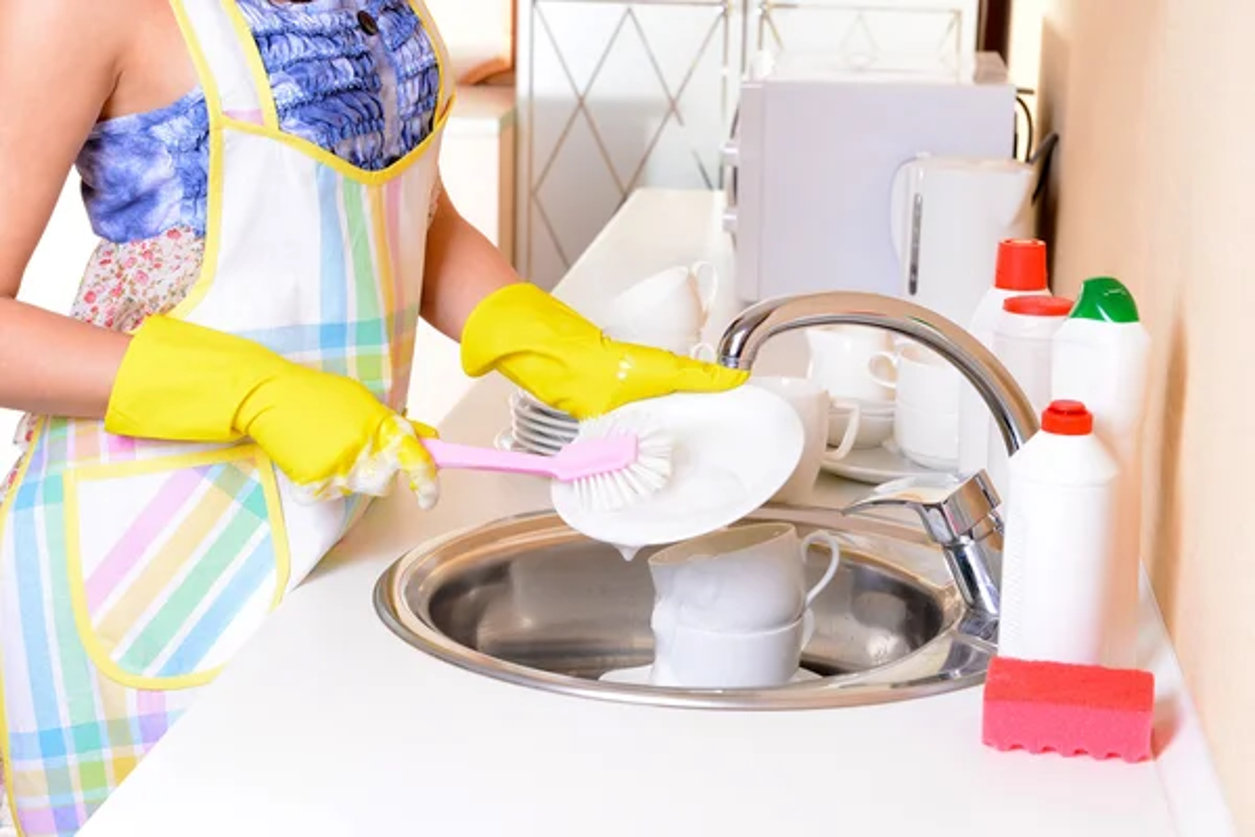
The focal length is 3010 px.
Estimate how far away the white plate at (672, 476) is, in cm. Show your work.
Opposite edges: (553, 508), (803, 426)
True size: about 24.7 cm
Apparent size = sqrt((803 - 553)^2 + (508 - 426)^2) = 263 px
Distance from the camera = focal length * true size / apparent size = 3010 * 24.7 / 263 = 282.7 cm
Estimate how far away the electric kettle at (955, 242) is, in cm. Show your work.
Opposite edges: (964, 157), (964, 327)
True size: about 23.2 cm
Apparent size = 327 - 157 = 170 px
Distance from the camera = focal length * true size / apparent size = 3010 * 23.2 / 170 = 410.8 cm
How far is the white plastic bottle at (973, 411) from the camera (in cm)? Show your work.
Opposite edges: (1039, 239), (958, 471)
True size: about 24.7 cm
Apparent size = sqrt((1039 - 958)^2 + (471 - 239)^2) = 246 px
Distance from the camera = focal length * true size / apparent size = 3010 * 24.7 / 246 = 302.2 cm
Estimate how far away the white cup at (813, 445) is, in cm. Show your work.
Opposite edges: (776, 376), (800, 502)
True size: about 13.5 cm
Apparent size = sqrt((800 - 776)^2 + (502 - 376)^2) = 128 px
Distance from the camera = focal length * true size / apparent size = 3010 * 13.5 / 128 = 317.5 cm
